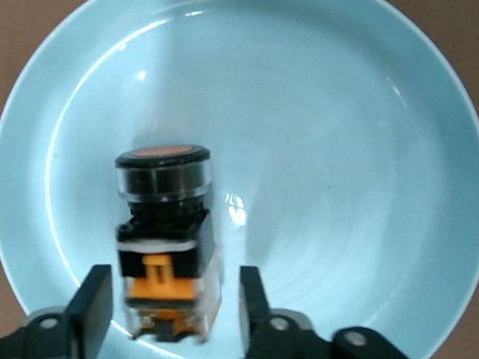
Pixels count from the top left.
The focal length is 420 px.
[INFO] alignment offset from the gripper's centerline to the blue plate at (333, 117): 2 inches to the right / 3 inches up
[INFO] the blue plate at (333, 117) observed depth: 6 inches
